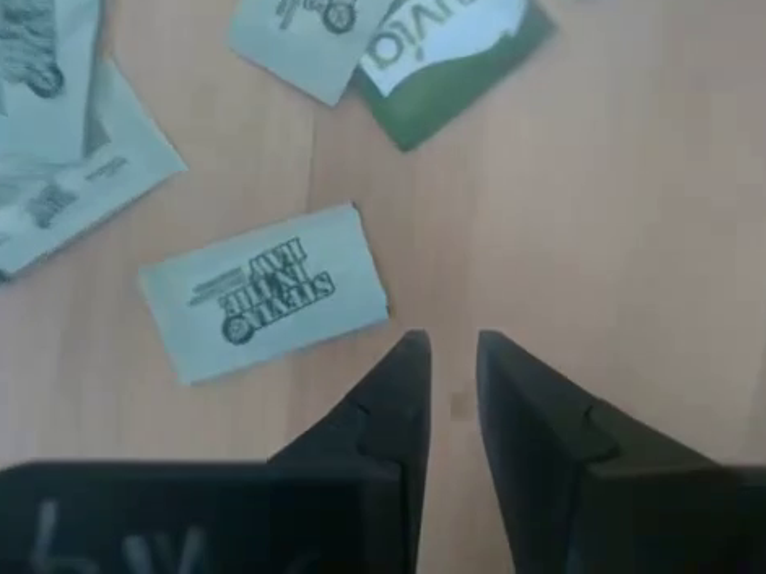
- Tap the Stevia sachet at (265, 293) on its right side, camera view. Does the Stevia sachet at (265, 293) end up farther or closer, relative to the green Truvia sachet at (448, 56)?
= farther
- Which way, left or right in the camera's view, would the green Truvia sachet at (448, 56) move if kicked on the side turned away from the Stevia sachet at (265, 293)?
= left
